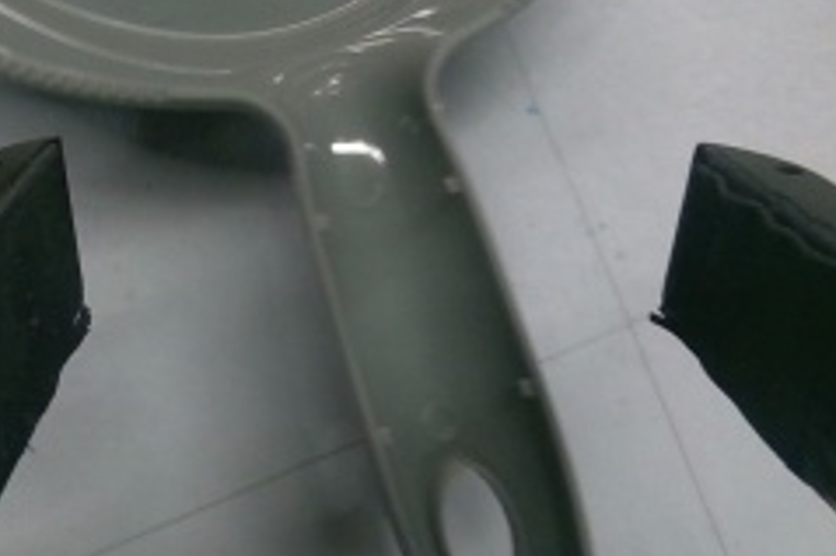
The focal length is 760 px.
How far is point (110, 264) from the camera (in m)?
0.142
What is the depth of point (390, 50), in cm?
13.1
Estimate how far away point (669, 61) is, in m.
0.164
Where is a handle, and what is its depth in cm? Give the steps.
Location: (456, 407)
Endpoints: (357, 397), (527, 346)
Span in pixels = sqrt((527 - 357)^2 + (397 - 346)^2) = 177 px
Physical span ≈ 2.8 cm
Distance = focal length * physical span / span in pixels = 760 * 2.8 / 177 = 12.0 cm
